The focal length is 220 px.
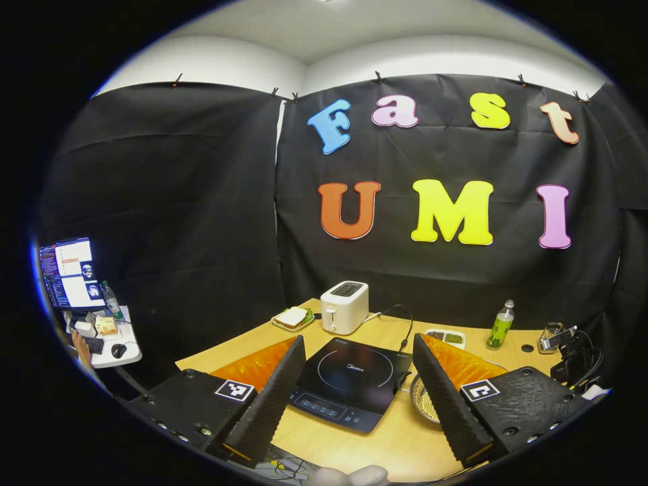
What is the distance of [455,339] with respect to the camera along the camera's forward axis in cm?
55.1

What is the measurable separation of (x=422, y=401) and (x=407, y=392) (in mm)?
71

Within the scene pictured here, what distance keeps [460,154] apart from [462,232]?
359 mm

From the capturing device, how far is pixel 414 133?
737 millimetres

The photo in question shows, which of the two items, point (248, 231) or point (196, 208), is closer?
point (196, 208)

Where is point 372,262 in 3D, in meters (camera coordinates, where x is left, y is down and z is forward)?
(-0.207, 0.096, 0.896)

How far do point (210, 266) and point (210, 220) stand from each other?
0.24 metres

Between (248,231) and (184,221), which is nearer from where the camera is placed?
(184,221)

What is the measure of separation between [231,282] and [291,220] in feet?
1.54

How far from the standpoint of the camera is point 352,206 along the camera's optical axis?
36.37 inches

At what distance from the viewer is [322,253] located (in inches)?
40.57

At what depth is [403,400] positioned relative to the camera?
1.077 feet

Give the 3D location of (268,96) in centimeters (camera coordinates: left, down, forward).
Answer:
(38.3, -97.3, 97.9)

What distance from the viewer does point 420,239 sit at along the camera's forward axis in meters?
0.78

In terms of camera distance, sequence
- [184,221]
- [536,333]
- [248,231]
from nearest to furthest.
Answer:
[536,333] → [184,221] → [248,231]

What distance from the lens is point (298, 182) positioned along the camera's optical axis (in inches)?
42.08

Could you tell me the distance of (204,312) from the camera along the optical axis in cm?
87.1
